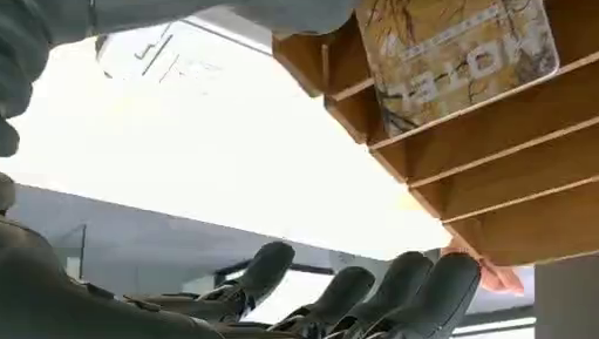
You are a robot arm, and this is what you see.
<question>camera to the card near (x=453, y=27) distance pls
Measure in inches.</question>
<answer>The depth is 5.5 inches.</answer>
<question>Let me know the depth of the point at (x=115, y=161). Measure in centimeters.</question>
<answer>The point at (x=115, y=161) sits about 42.1 centimeters away.</answer>
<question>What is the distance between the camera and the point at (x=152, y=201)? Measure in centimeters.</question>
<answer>The depth is 50.3 centimeters.</answer>
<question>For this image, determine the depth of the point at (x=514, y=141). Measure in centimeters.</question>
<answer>17.2 centimeters or so.</answer>
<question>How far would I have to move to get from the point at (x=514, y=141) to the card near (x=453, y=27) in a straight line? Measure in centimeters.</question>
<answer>Close to 5.5 centimeters.</answer>
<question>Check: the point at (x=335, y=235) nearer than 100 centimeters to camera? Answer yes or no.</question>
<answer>Yes.</answer>
